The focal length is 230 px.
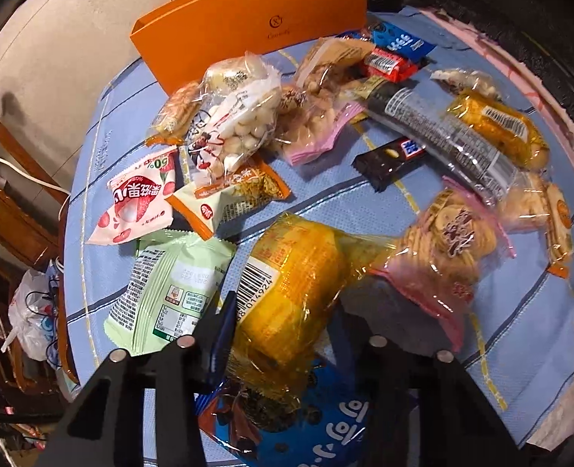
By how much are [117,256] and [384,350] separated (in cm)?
22.4

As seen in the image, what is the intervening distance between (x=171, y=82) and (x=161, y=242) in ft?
0.714

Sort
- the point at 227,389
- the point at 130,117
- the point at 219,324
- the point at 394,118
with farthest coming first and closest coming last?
the point at 130,117 → the point at 394,118 → the point at 227,389 → the point at 219,324

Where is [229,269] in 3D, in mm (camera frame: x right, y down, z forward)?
(-40, 25, 161)

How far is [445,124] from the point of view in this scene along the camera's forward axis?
0.410 feet

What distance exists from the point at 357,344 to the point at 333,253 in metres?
0.047

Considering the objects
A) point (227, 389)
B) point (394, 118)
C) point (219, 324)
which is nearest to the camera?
point (219, 324)

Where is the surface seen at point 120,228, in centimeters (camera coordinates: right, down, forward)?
(-13.8, -0.5, 15.9)

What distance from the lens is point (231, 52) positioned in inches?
9.14

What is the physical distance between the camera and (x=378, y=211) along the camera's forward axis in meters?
0.159

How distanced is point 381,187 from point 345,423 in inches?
6.09

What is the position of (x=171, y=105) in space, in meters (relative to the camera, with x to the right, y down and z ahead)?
(-0.127, -0.144, 0.209)

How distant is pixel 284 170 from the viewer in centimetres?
18.1

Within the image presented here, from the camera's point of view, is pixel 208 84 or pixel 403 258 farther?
pixel 208 84

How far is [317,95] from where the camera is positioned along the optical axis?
7.08 inches

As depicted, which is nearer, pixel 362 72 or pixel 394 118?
pixel 394 118

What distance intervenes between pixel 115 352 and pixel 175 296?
84mm

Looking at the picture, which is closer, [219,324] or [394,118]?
[219,324]

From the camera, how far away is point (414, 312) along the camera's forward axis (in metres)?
0.131

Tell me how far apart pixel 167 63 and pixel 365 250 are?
0.296 m

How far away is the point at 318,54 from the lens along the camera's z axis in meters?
0.177

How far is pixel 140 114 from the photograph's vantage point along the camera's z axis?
0.831 ft

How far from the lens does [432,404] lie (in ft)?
0.147
